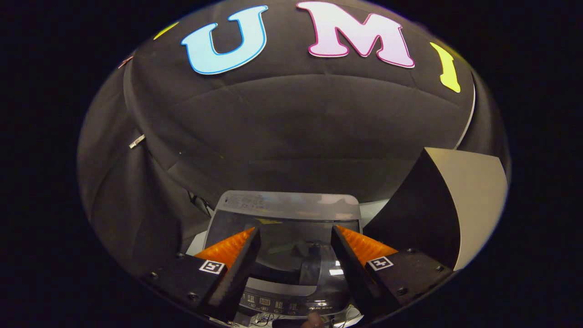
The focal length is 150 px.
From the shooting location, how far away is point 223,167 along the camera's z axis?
0.638 metres

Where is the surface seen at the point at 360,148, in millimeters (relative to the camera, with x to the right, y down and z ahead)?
(236, -88, 499)

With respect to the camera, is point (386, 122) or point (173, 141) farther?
point (173, 141)

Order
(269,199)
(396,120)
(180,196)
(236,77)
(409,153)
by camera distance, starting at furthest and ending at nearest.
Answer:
(180,196) → (409,153) → (396,120) → (236,77) → (269,199)

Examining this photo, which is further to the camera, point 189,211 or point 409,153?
point 189,211

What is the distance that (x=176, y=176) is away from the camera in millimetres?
638

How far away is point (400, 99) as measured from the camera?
0.333 metres

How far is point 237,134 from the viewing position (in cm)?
49.7

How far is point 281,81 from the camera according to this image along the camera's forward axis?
349mm

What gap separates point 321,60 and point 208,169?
0.705m

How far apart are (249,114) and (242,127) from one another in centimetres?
6.4

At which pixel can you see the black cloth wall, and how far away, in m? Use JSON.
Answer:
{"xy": [291, 127], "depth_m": 0.466}

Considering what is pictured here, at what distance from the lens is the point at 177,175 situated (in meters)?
0.639

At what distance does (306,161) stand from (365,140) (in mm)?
240

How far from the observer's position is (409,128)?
40.0 centimetres

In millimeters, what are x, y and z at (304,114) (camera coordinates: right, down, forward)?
(27, -194, 426)

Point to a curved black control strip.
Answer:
(291, 304)

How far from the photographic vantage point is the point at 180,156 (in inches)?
23.67

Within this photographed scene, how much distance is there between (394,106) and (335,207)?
41.0 cm
